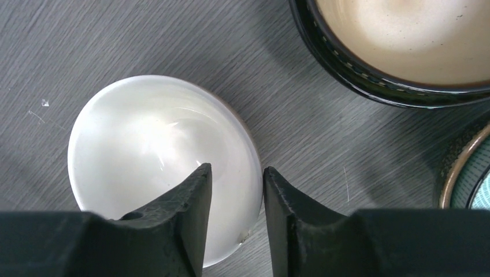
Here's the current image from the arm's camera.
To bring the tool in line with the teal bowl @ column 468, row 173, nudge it right.
